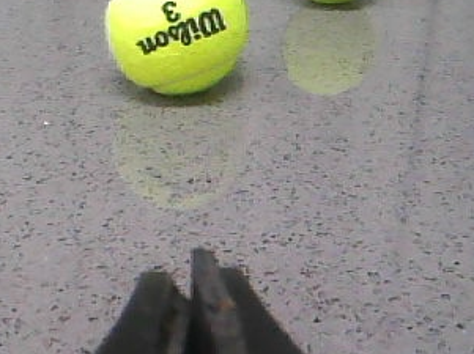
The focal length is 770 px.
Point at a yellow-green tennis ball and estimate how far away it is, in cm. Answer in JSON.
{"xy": [177, 16], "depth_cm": 36.3}
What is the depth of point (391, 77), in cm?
41.9
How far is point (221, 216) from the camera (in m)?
0.293
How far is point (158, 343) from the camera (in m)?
0.094
